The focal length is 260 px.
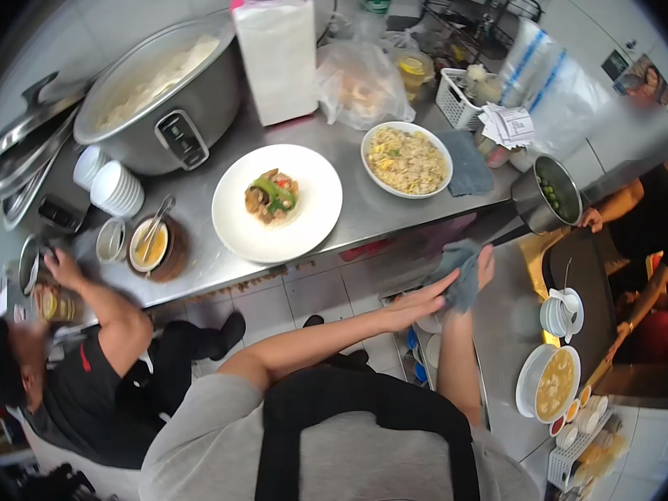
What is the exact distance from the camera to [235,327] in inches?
46.50

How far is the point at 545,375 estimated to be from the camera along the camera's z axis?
366mm

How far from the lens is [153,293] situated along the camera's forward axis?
0.460m

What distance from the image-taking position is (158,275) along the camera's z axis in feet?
1.424

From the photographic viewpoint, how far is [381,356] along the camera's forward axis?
43.97 inches

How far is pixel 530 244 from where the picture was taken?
511 mm

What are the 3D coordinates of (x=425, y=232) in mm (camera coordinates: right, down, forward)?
(315, -65, 846)

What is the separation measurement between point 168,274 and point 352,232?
0.400 m

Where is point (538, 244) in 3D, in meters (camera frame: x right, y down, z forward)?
(0.526, -0.020, 0.508)

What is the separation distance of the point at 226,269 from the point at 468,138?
665mm

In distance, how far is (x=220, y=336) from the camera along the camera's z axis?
1.023 m

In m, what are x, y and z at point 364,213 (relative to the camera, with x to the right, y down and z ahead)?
(0.066, -0.082, 0.562)

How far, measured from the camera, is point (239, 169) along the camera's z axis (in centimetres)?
49.9

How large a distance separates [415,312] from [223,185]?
0.428 m

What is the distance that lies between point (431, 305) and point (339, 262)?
3.173 ft

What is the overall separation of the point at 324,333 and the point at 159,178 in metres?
0.575

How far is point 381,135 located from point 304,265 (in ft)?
2.899

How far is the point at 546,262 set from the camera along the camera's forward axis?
0.495 m
